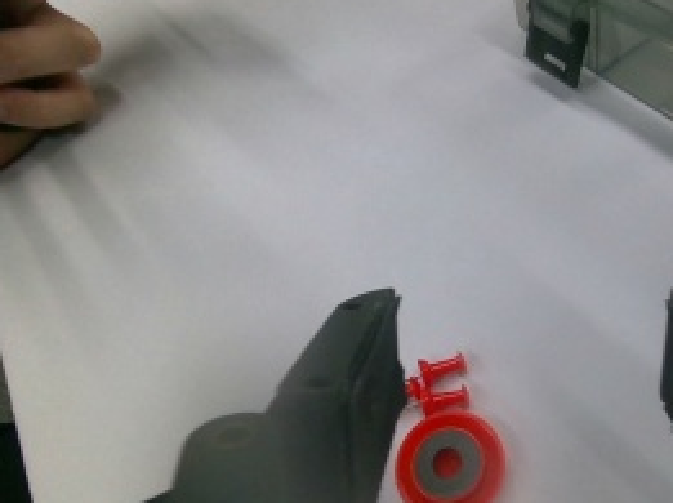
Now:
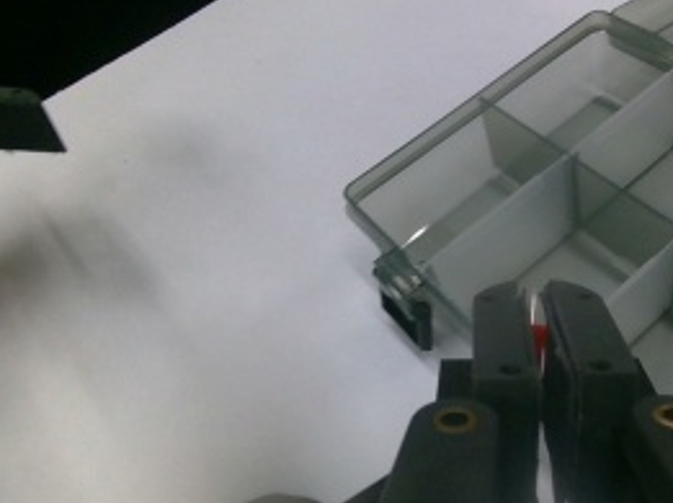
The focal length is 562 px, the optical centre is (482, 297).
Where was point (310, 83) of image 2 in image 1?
out of view
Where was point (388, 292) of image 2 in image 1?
[539, 23]
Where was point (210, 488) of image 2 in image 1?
[363, 204]
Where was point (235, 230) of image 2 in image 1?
[362, 17]
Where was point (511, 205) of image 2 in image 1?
out of view
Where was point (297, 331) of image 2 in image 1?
[435, 86]
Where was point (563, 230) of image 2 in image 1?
out of view
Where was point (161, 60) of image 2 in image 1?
out of view
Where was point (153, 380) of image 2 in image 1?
[294, 130]
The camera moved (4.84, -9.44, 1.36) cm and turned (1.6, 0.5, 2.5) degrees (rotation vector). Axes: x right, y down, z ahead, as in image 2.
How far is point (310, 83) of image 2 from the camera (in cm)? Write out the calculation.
Match in image 1: out of view, so can't triangulate
Depth ≈ 30.5 cm
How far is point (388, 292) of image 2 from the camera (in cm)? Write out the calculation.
Match in image 1: (539, 23)
Lens distortion: small
With the camera's turn undone = (539, 23) rotated by (-1.6, -0.5, -2.5) degrees = (522, 40)
Disparity in y = 40 − 292 = -252 px
Pixels from centre = 40 − 297 = -257 px
Depth = (focal length × move down − pixels from centre × move ahead) / disparity = (562 × (-9.44) − (-257) × 1.36) / (-252) = (-5305.28 − (-349.52)) / (-252) = -4955.76 / (-252) = 19.7 cm
